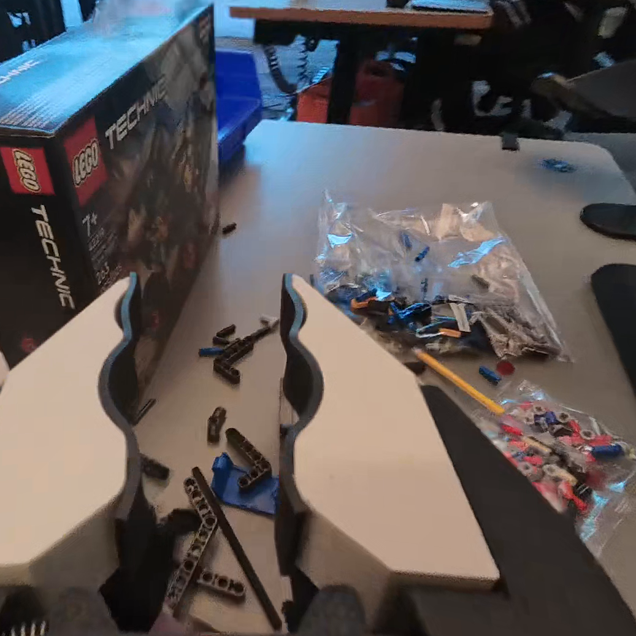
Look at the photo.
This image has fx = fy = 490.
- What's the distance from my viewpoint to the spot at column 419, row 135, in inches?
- 27.5 inches
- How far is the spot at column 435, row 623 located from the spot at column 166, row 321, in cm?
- 31.5 centimeters
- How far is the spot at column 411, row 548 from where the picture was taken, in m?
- 0.068 meters
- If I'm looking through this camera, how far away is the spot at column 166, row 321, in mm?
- 346 millimeters
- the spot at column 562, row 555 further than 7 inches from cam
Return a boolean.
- false
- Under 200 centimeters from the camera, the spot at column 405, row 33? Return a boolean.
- true
